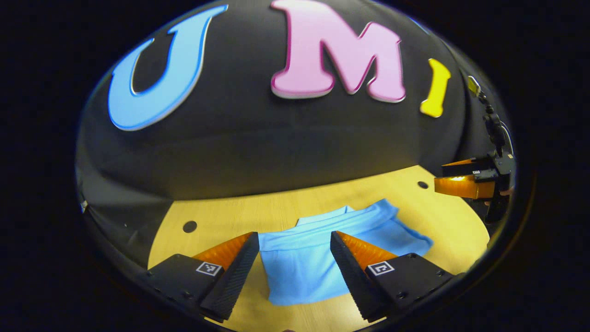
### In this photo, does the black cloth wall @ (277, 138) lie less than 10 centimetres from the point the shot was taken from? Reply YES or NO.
NO

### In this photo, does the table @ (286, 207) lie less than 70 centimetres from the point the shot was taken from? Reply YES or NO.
YES

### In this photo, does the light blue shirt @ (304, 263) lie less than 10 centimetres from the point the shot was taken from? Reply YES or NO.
NO

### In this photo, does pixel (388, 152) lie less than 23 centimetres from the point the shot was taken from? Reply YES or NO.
NO

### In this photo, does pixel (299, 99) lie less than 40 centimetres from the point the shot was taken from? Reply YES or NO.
YES

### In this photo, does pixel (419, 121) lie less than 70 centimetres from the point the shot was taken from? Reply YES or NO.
YES

